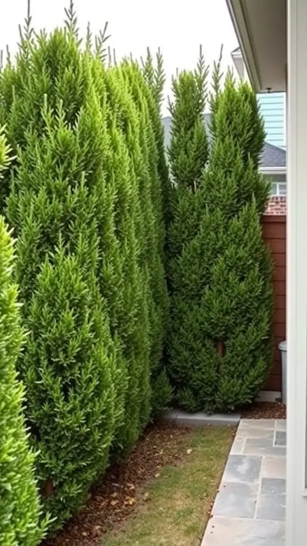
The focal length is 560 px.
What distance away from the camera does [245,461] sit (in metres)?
3.68

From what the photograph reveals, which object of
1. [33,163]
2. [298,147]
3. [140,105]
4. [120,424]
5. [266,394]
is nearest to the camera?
[298,147]

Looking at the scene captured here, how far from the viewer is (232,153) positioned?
451 centimetres

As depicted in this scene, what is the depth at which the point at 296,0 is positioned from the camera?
1.96 metres

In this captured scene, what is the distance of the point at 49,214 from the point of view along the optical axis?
2.65 m

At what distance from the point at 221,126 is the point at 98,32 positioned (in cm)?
161

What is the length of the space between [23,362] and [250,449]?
199cm

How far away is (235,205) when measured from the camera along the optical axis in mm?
4562

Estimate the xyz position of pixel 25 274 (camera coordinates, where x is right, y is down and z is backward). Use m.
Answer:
(-0.60, 0.01, -2.65)

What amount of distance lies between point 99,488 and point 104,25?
2695 millimetres

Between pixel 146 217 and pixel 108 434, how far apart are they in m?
1.73

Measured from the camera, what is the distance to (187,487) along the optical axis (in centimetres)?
332

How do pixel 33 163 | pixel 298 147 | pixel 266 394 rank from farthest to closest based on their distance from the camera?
1. pixel 266 394
2. pixel 33 163
3. pixel 298 147

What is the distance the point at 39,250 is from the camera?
8.73 feet

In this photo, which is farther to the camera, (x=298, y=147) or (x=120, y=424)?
(x=120, y=424)

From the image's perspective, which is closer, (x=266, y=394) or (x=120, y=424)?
(x=120, y=424)

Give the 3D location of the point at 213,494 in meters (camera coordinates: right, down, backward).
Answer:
(0.35, 1.27, -3.22)

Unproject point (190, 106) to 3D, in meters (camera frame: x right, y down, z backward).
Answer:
(0.30, -1.37, -4.62)

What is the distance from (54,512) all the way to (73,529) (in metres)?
0.28

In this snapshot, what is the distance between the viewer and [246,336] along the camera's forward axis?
15.1ft

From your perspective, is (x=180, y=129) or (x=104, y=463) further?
(x=180, y=129)

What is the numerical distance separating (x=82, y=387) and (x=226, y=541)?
99 centimetres

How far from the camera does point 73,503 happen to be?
2.71 meters
